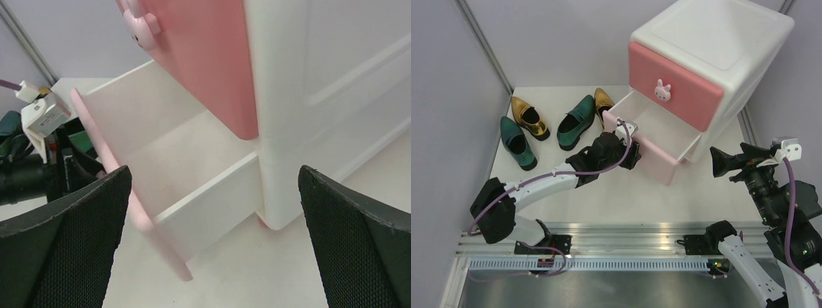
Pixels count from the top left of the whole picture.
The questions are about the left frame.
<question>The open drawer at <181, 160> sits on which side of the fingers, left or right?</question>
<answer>I'm going with left.</answer>
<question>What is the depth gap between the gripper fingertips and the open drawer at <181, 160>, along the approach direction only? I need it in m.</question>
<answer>That'd be 0.243 m.</answer>
